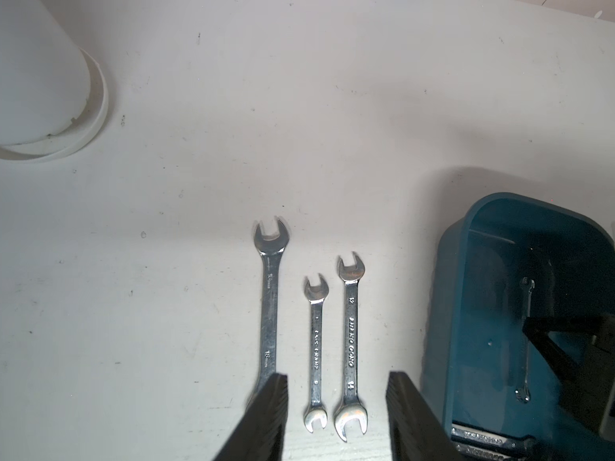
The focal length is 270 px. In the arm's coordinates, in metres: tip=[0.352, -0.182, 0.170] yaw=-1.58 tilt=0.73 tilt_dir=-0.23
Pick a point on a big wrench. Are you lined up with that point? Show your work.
Big wrench: pixel (271, 247)
Going straight down, the gripper lands at: (307, 334)
Error right in the image ≈ -0.037 m
Error up in the image ≈ 0.075 m
Image right, in the arm's axes = (cos(yaw), sin(yaw)) = (cos(-1.58), sin(-1.58)) = (-0.009, -1.000)
Image up, in the arm's axes = (-sin(yaw), cos(yaw)) = (1.000, -0.009)
Move = error right × image right + error up × image up = -0.037 × (-0.009, -1.000) + 0.075 × (1.000, -0.009) = (0.075, 0.036) m
New position = tip + move = (0.352, -0.182) + (0.075, 0.036) = (0.427, -0.146) m
Length of the move = √(0.075² + 0.036²) = 0.083 m
Lined up (within 0.02 m)? 0.083 ≥ 0.02, so no
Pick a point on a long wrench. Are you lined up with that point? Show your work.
Long wrench: pixel (527, 283)
Going straight down, the gripper lands at: (307, 334)
Error right in the image ≈ 0.238 m
Error up in the image ≈ 0.045 m
Image right, in the arm's axes = (cos(yaw), sin(yaw)) = (cos(-1.58), sin(-1.58)) = (-0.009, -1.000)
Image up, in the arm's axes = (-sin(yaw), cos(yaw)) = (1.000, -0.009)
Move = error right × image right + error up × image up = 0.238 × (-0.009, -1.000) + 0.045 × (1.000, -0.009) = (0.043, -0.238) m
New position = tip + move = (0.352, -0.182) + (0.043, -0.238) = (0.395, -0.420) m
Length of the move = √(0.043² + (-0.238)²) = 0.242 m
Lined up (within 0.02 m)? 0.242 ≥ 0.02, so no
